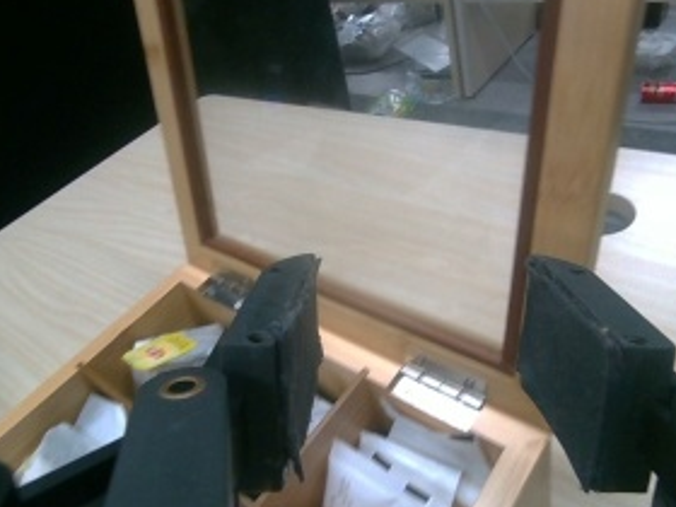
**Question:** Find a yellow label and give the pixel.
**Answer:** 162,353

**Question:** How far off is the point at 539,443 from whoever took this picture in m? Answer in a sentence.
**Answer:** That's 0.184 m.

